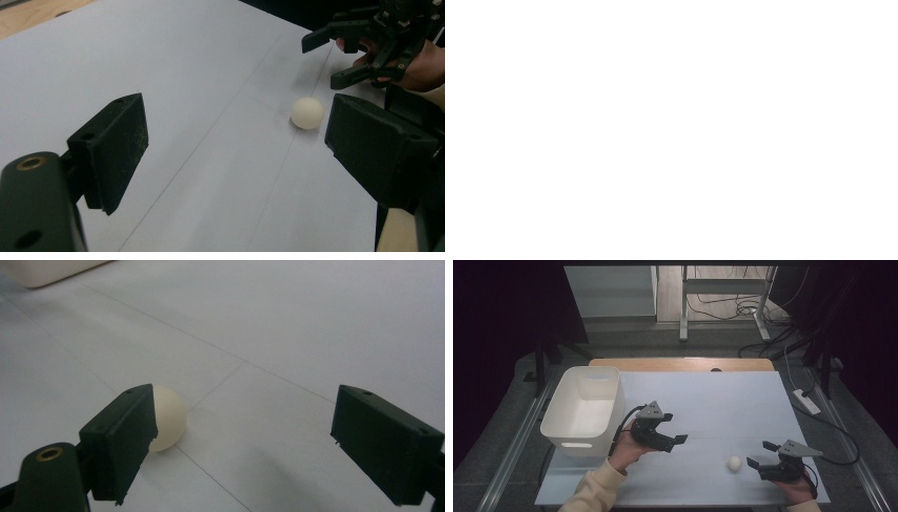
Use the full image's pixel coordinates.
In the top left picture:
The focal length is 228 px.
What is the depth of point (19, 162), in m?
0.063
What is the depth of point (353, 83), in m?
0.273
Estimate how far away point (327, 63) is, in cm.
39.8
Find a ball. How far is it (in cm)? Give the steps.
Location: (306, 112)
Edge pixels: (290, 113), (325, 113)
Size in pixels = 325 - 290 = 35 px
True size: about 4.0 cm
Depth = focal length * true size / size in pixels = 228 * 4.0 / 35 = 26.1 cm
